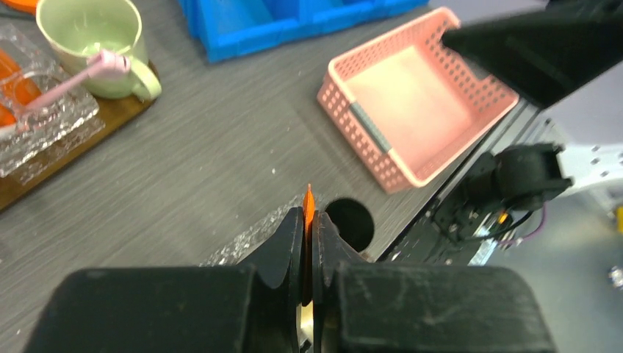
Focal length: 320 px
[request] How far is the spot at pixel (491,290) from me, looking through this camera?
Options: 0.021 meters | 0.033 meters
[reply] 0.033 meters
[request] quick q: the spot at pixel (549,273) under 1 meter from the cam?
Options: Yes | No
[reply] Yes
[request] nearer the camera? the spot at pixel (592,152) or the spot at pixel (224,15)
Options: the spot at pixel (224,15) | the spot at pixel (592,152)
[reply] the spot at pixel (592,152)
[request] Where along the depth axis is the spot at pixel (538,62), counting from the camera?
Options: 0.191 meters | 0.092 meters
[reply] 0.191 meters
